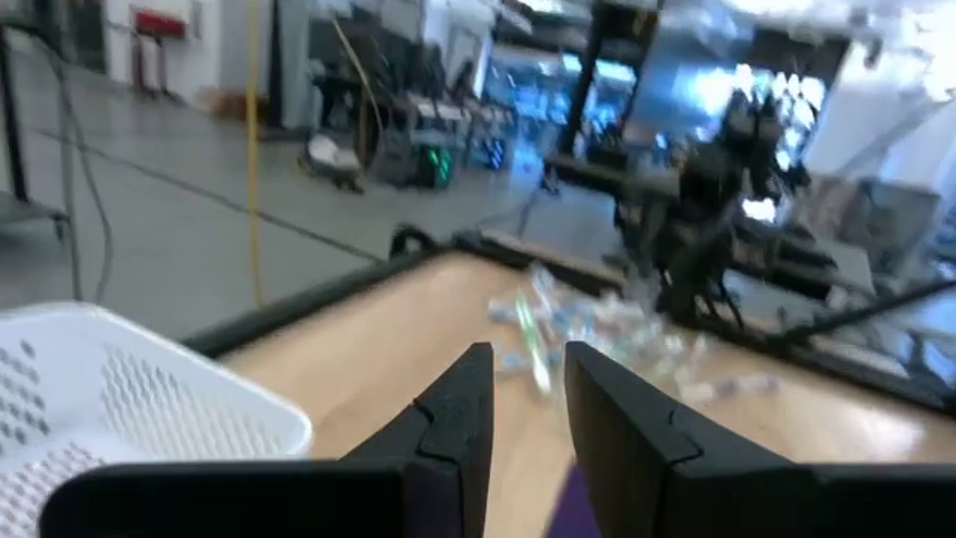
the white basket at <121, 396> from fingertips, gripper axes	Left by 23.0 cm, down by 11.4 cm, forward by 15.1 cm.
